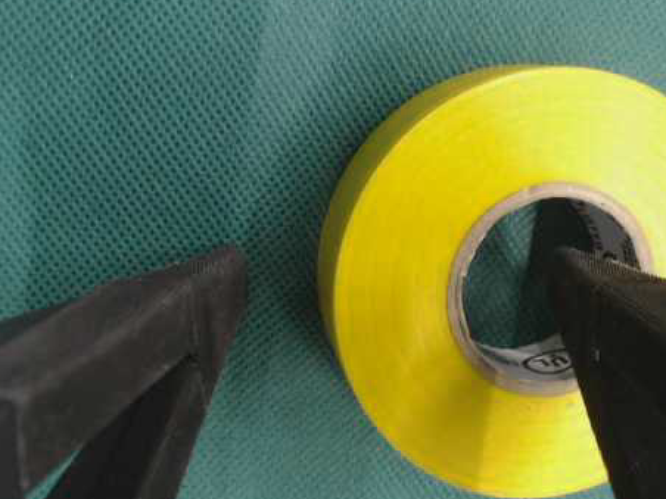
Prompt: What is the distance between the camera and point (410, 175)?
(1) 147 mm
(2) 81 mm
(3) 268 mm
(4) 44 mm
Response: 1

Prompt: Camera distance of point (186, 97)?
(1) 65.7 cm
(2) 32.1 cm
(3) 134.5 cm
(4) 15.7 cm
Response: 4

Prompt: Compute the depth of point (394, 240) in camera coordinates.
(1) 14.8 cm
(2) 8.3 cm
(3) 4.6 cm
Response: 1

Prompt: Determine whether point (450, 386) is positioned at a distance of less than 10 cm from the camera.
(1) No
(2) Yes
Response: 1

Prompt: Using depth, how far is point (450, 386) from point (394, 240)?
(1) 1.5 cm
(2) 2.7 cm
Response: 2

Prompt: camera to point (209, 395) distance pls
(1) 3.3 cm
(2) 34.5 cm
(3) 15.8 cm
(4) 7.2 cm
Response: 3

